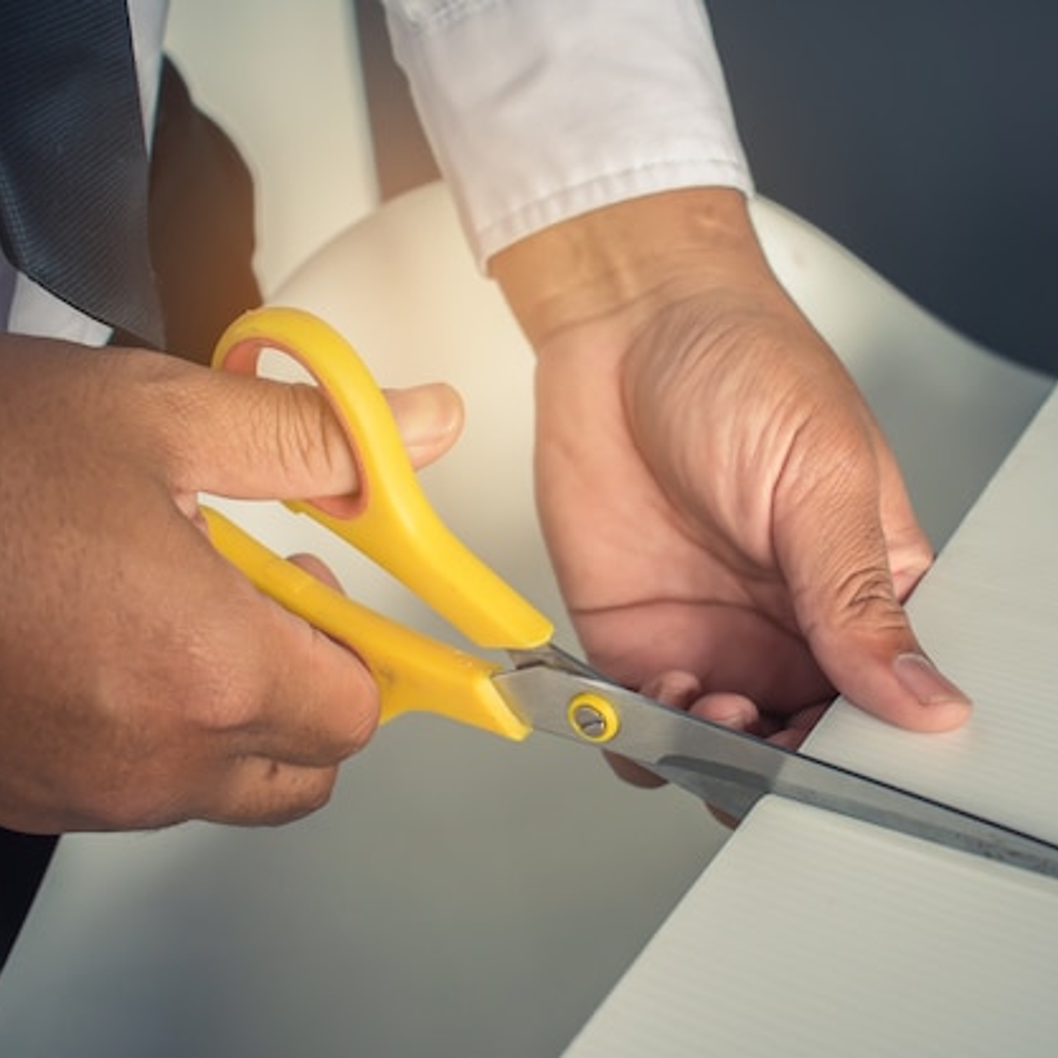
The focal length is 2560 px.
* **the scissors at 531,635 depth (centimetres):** 48.2
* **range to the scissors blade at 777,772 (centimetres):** 46.3
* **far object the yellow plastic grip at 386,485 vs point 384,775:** point 384,775
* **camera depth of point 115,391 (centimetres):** 44.7
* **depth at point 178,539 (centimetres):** 44.4
